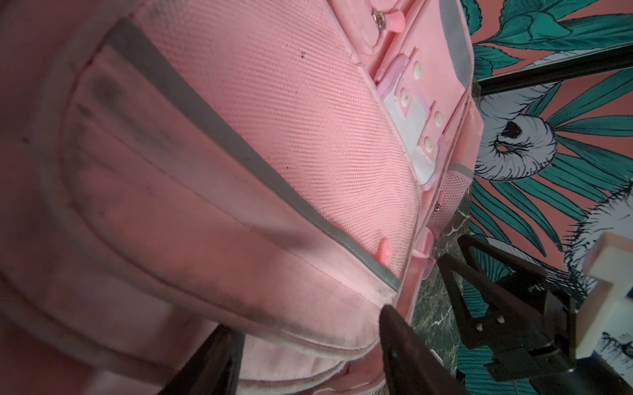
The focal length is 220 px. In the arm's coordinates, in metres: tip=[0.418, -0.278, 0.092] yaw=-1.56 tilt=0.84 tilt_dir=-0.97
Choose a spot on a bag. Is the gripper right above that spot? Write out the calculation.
Bag: pixel (256, 140)
Where the gripper would land: (281, 301)
Offset right in the picture ≈ -0.013 m
Offset up in the picture ≈ 0.070 m
Picture right, in the arm's axes = (cos(yaw), sin(yaw)) = (cos(-1.56), sin(-1.56)) = (0.011, -1.000)
Picture up, in the arm's axes = (-sin(yaw), cos(yaw)) = (1.000, 0.011)
Move = offset right × picture right + offset up × picture up = -0.013 × (0.011, -1.000) + 0.070 × (1.000, 0.011) = (0.070, 0.014) m
New position = tip + move = (0.418, -0.278) + (0.070, 0.014) = (0.488, -0.264) m
Length of the move = √(0.070² + 0.014²) = 0.071 m
Lined up (within 0.02 m)? 0.071 ≥ 0.02, so no
